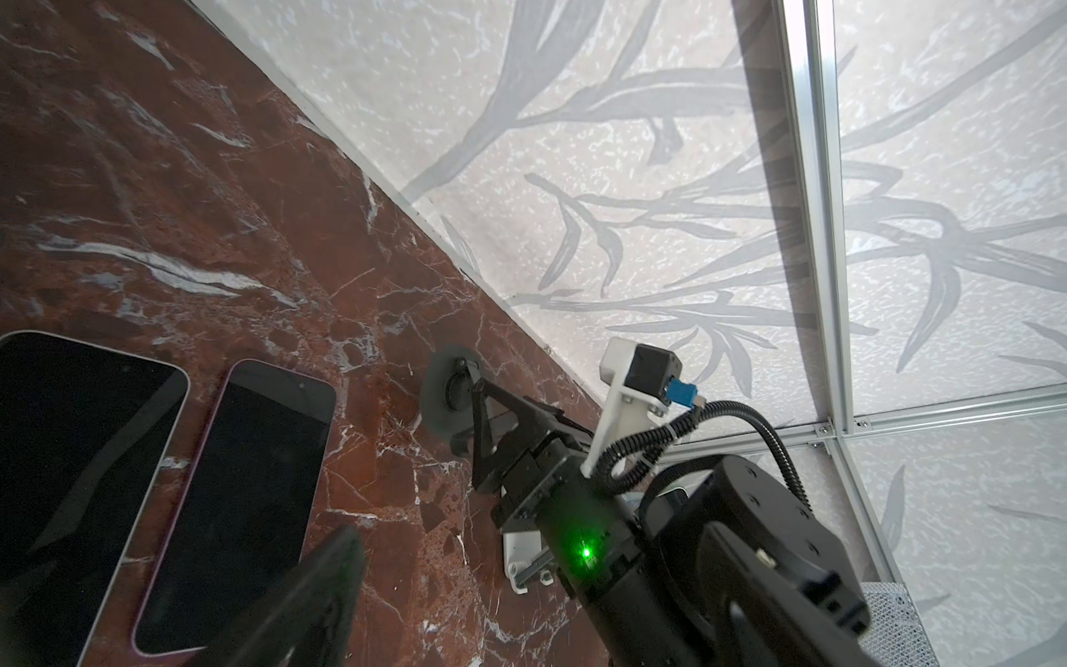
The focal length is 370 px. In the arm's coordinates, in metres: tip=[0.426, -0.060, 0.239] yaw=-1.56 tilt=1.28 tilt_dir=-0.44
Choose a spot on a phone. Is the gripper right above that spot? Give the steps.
Phone: at (235, 538)
Going straight down, the gripper lands at: (184, 574)
Error right in the image ≈ 0.017 m
Error up in the image ≈ 0.017 m
Image right, in the arm's axes = (cos(yaw), sin(yaw)) = (cos(-1.56), sin(-1.56)) = (0.011, -1.000)
Image up, in the arm's axes = (-sin(yaw), cos(yaw)) = (1.000, 0.011)
Move = error right × image right + error up × image up = 0.017 × (0.011, -1.000) + 0.017 × (1.000, 0.011) = (0.017, -0.017) m
Goal = tip + move = (0.426, -0.060) + (0.017, -0.017) = (0.443, -0.077) m
Length of the move = √(0.017² + (-0.017)²) = 0.024 m
Lined up (within 0.02 m)? 0.024 ≥ 0.02, so no
